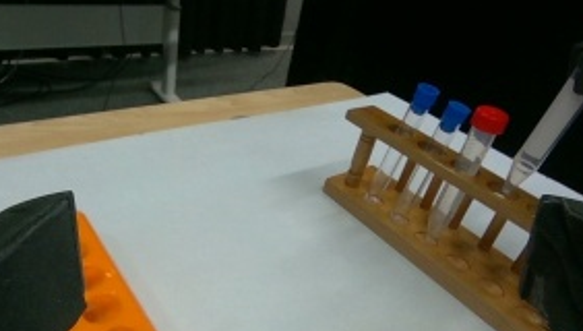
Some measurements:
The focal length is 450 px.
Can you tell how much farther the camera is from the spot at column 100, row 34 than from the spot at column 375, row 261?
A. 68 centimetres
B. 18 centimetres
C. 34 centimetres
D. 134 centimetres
D.

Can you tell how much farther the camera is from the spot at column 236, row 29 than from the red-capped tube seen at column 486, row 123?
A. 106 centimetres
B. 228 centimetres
B.

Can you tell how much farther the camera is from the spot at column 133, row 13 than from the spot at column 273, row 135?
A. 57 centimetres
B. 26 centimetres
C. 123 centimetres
C.

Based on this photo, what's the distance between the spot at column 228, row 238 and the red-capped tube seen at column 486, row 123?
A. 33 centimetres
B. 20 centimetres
B.

